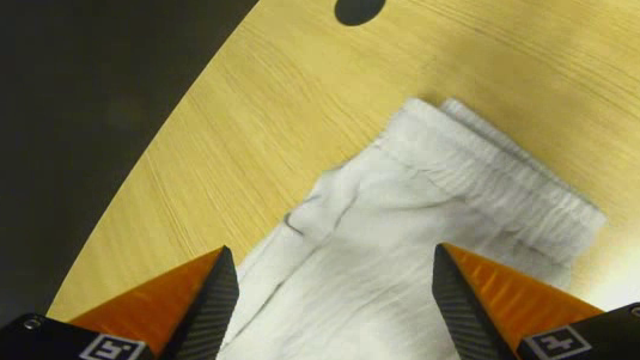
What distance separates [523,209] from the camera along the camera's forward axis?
196mm

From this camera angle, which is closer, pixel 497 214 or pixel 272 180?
pixel 497 214

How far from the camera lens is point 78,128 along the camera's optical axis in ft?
1.244

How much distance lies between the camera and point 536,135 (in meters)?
0.220

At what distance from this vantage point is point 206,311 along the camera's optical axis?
0.114 m

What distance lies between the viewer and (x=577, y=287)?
0.612ft

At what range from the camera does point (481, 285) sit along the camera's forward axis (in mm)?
114

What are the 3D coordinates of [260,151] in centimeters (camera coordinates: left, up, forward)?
(5.5, 2.9, 34.8)

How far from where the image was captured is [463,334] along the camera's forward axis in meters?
0.108

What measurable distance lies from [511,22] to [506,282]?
0.230 meters

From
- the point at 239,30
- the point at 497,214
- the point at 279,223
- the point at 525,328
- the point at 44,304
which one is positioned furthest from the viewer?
the point at 44,304

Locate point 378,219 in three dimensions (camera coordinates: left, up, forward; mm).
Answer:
(-39, -31, 257)

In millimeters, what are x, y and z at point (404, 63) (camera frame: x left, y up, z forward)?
(-68, 102, 285)

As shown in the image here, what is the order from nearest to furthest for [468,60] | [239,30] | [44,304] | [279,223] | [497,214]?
[497,214]
[468,60]
[279,223]
[239,30]
[44,304]

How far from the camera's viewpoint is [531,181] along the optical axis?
0.193m

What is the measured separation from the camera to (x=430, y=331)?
0.219 metres

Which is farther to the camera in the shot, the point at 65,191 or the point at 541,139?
the point at 65,191

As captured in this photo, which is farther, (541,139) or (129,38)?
(129,38)

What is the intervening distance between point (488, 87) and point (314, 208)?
0.160m

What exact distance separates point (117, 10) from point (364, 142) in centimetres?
28.3

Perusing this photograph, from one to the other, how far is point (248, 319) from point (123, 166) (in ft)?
0.963

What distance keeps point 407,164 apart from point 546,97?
109 millimetres

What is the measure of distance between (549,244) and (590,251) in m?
0.035
